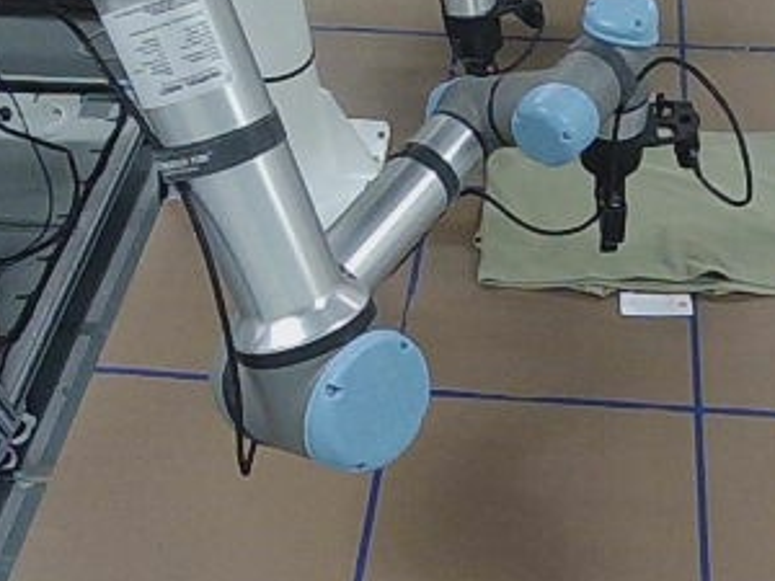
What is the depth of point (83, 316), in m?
2.402
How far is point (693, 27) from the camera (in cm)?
173.6
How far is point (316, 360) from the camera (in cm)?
71.5
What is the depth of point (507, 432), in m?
1.215
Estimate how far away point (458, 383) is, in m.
1.259
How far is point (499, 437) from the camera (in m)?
1.207
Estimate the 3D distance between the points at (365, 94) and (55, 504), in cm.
85.8
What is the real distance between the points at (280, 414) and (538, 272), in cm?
68.6
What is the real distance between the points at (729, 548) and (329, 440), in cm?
57.5
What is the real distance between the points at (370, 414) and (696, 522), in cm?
53.3
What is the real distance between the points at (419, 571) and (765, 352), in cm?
55.8
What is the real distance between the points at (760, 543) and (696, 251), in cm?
47.8
